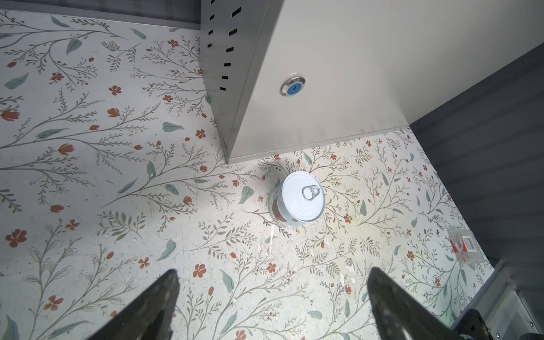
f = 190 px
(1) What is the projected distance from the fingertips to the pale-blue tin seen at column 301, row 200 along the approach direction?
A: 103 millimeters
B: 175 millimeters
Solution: B
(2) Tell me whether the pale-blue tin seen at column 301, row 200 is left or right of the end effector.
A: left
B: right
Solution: B
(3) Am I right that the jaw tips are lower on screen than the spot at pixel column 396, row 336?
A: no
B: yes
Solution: A
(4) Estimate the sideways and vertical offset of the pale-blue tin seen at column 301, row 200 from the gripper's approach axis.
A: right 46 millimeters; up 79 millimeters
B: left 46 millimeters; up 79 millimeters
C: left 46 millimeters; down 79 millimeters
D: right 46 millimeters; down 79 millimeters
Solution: D
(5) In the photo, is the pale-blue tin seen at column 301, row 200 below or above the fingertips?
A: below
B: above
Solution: B
